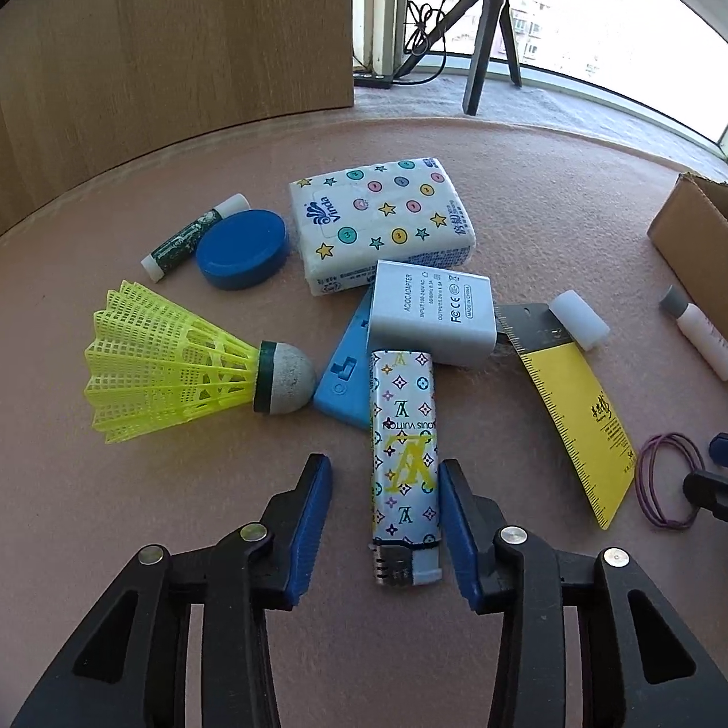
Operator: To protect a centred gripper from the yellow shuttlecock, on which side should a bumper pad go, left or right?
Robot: left
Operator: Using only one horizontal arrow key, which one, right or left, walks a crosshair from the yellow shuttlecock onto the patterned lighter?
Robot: right
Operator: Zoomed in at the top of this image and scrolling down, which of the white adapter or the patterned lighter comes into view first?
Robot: the white adapter
